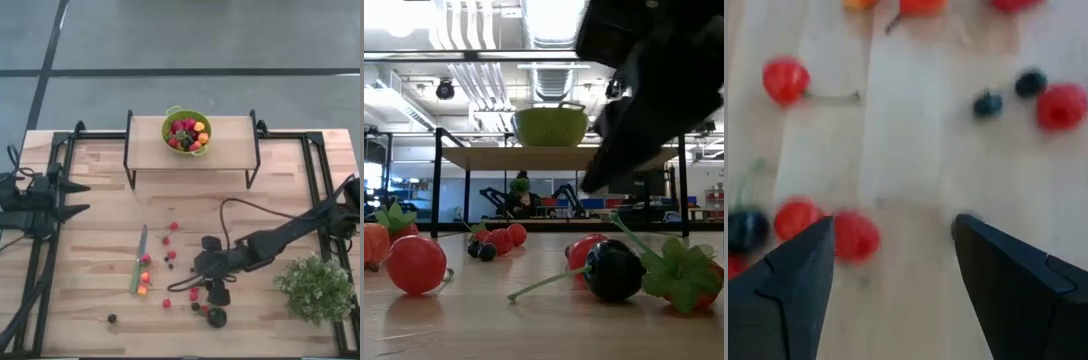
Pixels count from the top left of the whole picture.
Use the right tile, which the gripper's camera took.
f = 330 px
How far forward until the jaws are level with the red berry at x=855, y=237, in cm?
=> 3.2 cm.
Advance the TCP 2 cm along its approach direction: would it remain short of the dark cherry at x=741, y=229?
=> yes
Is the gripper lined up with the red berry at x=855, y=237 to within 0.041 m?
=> yes
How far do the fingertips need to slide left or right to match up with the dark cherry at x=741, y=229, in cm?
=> Should be 7.1 cm left.
